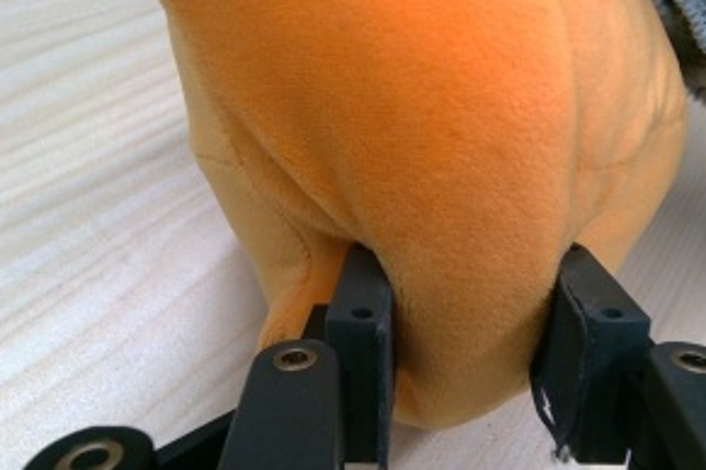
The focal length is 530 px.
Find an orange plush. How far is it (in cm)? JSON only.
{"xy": [437, 100], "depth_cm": 7.3}
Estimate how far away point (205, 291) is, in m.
0.15
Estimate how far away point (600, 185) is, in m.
0.10
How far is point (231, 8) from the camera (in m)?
0.07
